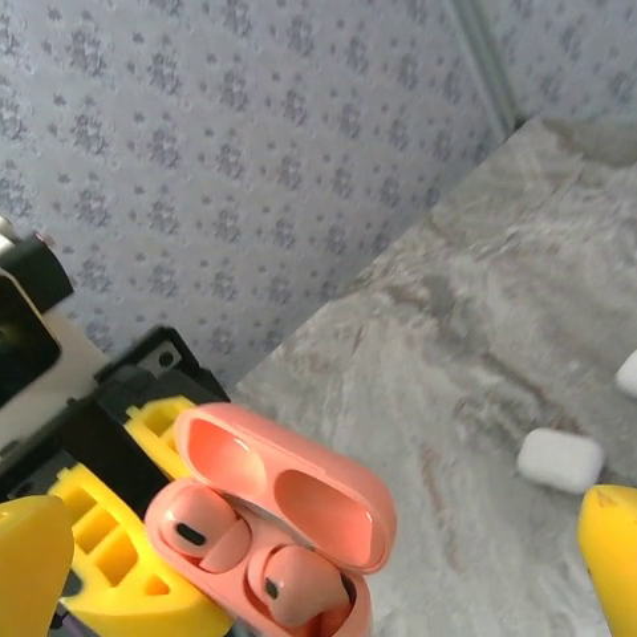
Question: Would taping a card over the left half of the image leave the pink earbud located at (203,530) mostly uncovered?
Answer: No.

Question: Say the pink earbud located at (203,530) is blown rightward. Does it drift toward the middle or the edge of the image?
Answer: The middle.

